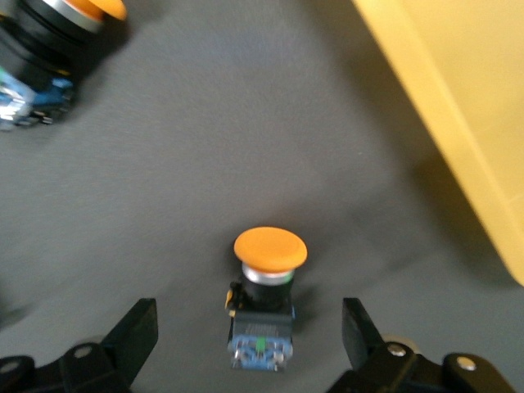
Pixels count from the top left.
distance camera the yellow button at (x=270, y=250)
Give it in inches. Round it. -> 7 inches
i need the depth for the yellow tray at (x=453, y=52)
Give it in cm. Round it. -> 16 centimetres
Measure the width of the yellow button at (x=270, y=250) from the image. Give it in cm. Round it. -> 4 centimetres
